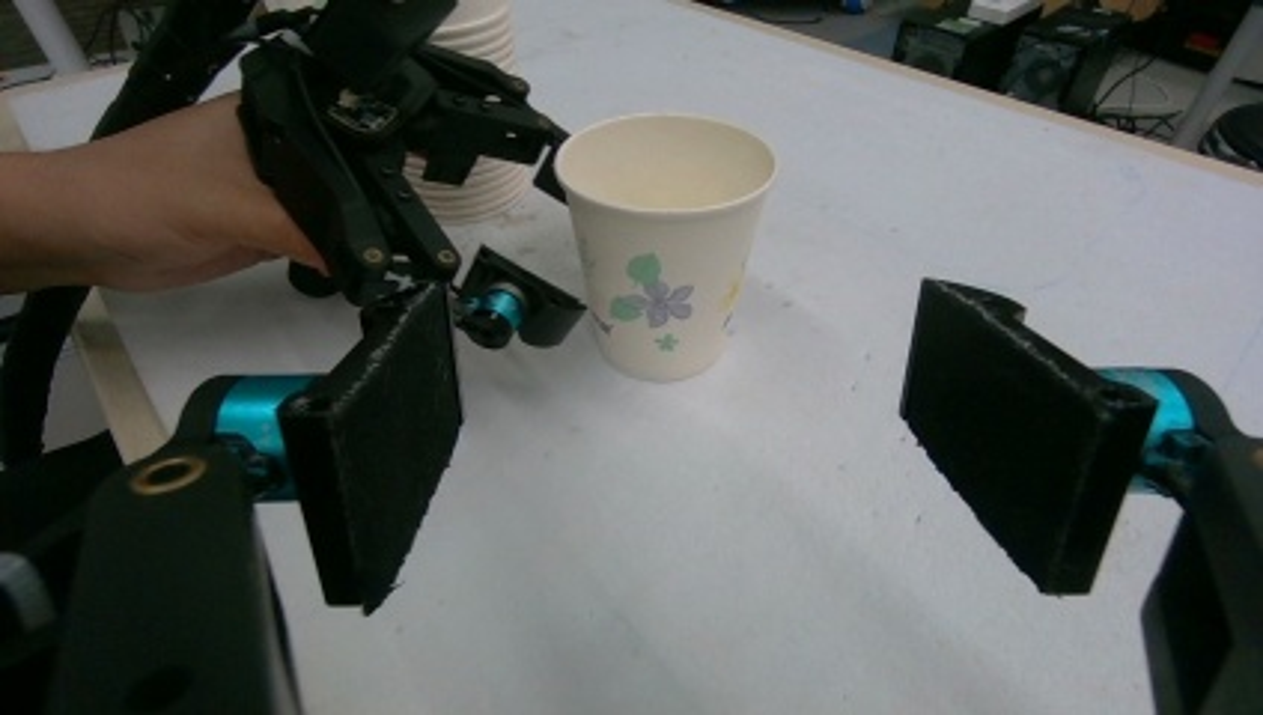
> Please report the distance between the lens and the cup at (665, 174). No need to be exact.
Around 25 centimetres.
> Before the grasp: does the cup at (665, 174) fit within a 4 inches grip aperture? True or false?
True.
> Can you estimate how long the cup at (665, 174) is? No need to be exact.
Around 10 centimetres.
